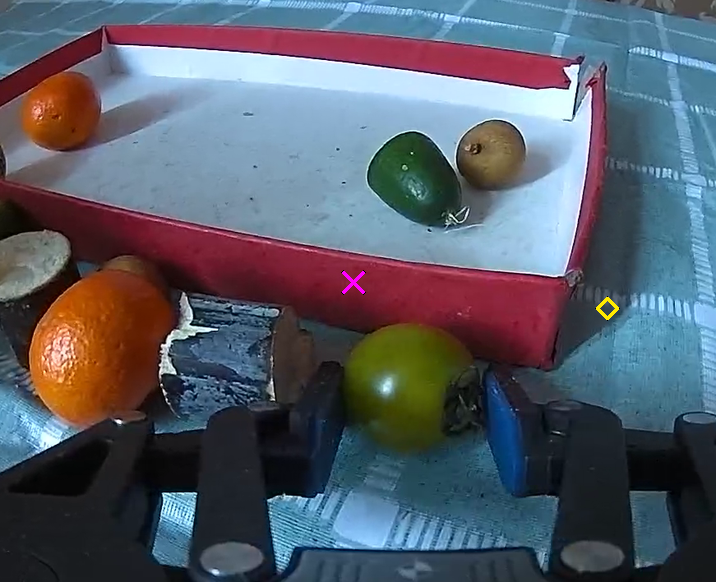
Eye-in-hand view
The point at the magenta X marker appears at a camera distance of 17.6 cm.
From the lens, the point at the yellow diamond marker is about 20.0 cm away.
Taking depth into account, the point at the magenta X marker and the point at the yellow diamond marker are 9.1 cm apart.
